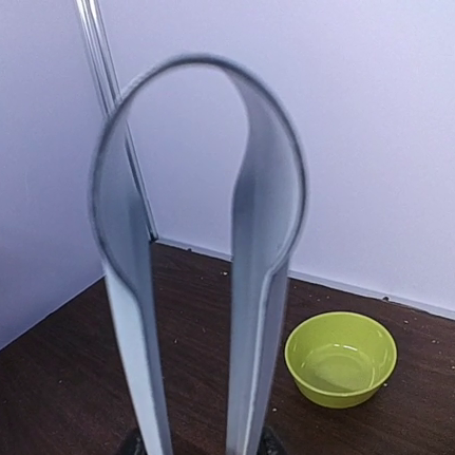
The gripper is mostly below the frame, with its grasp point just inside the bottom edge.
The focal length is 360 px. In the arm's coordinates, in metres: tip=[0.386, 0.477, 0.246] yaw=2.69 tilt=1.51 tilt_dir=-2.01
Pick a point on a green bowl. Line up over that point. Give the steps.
Green bowl: pixel (340, 353)
Spot straight below the gripper: below the picture
Gap right in the picture ≈ 0.119 m
Gap up in the picture ≈ 0.215 m
Picture right, in the arm's axes = (cos(yaw), sin(yaw)) = (cos(2.69), sin(2.69)) = (-0.900, 0.436)
Picture up, in the arm's axes = (-sin(yaw), cos(yaw)) = (-0.436, -0.900)
Move = gap right * picture right + gap up * picture up = 0.119 * (-0.900, 0.436) + 0.215 * (-0.436, -0.900) = (-0.201, -0.142) m
Target = tip + move = (0.386, 0.477) + (-0.201, -0.142) = (0.185, 0.335) m
Distance to move = sqrt((-0.201)^2 + (-0.142)^2) = 0.246 m
Lined up already (within 0.02 m)? 0.246 >= 0.02, so no
